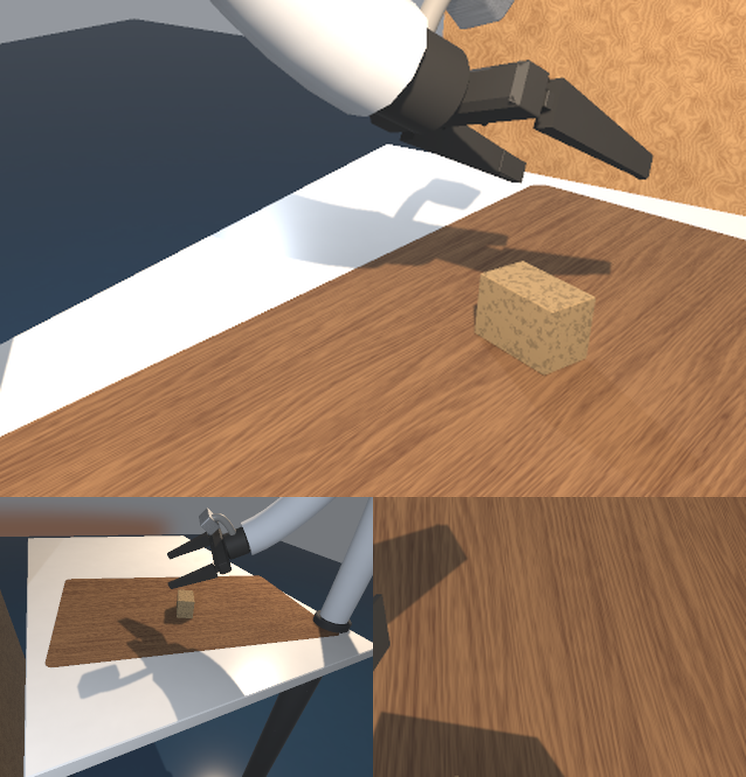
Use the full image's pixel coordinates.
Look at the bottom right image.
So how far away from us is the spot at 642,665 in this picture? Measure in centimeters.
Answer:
~26.0 centimeters
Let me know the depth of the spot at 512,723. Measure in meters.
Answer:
~0.226 meters
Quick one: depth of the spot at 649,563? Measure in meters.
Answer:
~0.296 meters
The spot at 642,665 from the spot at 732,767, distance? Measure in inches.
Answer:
~2.6 inches
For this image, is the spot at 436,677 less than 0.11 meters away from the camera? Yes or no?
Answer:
No
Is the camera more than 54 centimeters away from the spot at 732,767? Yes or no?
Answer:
No
